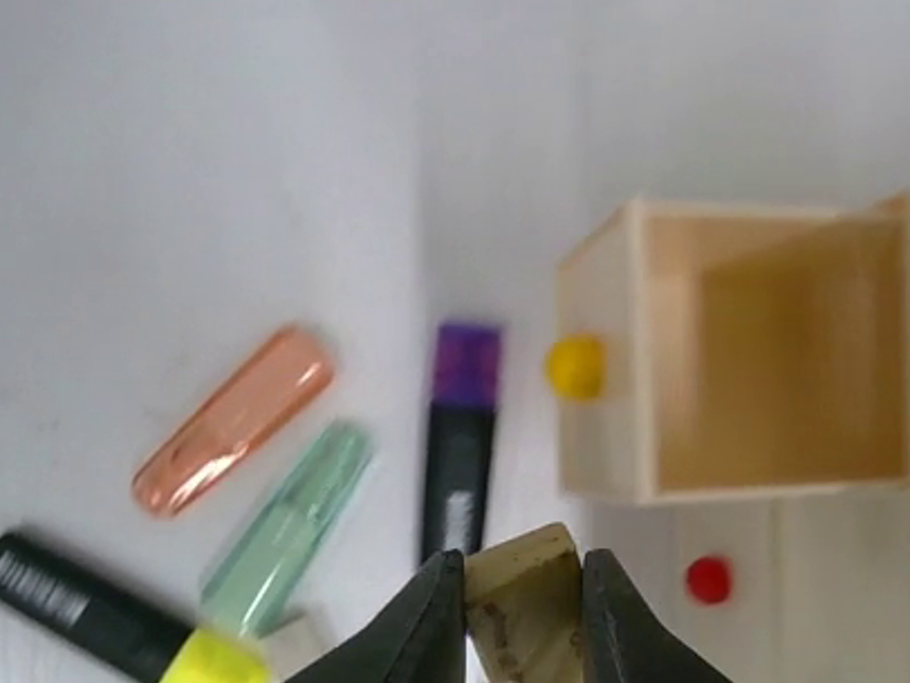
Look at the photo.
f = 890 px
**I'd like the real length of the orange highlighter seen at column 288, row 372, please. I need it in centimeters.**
8.6 centimeters

